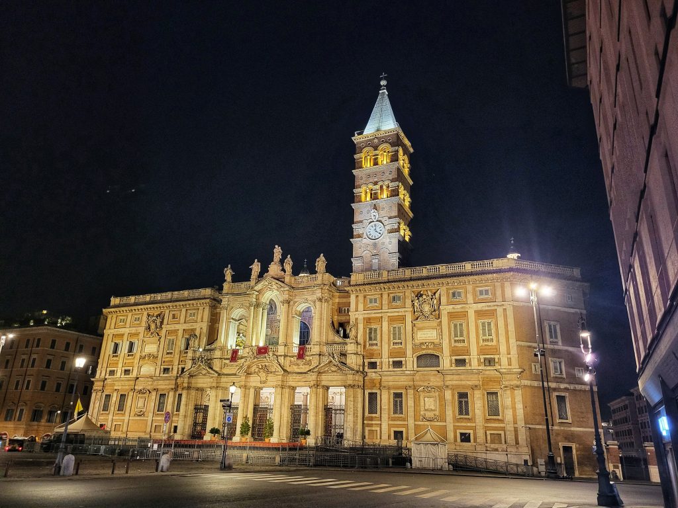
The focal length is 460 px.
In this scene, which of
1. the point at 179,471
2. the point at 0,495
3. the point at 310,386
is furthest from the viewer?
the point at 310,386

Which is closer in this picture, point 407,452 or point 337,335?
point 407,452

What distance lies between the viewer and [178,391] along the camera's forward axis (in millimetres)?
53031

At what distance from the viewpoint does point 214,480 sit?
68.6 ft

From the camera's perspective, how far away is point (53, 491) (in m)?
15.4

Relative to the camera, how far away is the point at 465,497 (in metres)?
17.3

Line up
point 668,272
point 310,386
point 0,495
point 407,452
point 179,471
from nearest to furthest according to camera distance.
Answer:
1. point 668,272
2. point 0,495
3. point 179,471
4. point 407,452
5. point 310,386

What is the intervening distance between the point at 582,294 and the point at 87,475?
4362 centimetres

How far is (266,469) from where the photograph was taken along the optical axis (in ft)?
95.8

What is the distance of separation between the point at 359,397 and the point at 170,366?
958 inches

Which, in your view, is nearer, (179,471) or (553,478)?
(179,471)

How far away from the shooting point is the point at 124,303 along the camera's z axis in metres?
60.8

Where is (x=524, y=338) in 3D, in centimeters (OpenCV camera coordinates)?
(1754, 806, 4331)

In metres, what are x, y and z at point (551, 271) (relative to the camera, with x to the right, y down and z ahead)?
(21.02, 1.74, 45.25)

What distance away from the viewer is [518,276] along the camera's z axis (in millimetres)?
44906

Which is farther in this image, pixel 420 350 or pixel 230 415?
pixel 420 350

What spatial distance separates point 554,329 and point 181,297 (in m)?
43.3

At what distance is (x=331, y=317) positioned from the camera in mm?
52719

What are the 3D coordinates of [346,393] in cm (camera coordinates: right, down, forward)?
(77, 1417, 4625)

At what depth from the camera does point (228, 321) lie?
54.9 meters

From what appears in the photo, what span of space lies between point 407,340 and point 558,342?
1422 centimetres

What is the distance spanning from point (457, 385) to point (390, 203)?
25.3 m

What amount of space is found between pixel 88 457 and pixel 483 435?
33839 millimetres
